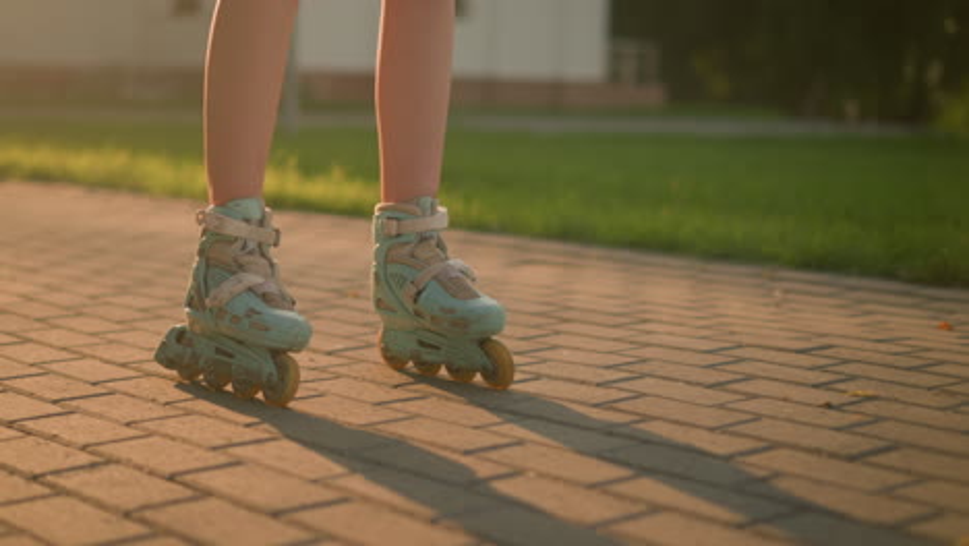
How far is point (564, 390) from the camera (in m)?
3.23
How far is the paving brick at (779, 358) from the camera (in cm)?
370.3
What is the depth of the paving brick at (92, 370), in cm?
336.5
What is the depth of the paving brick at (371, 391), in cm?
319.1
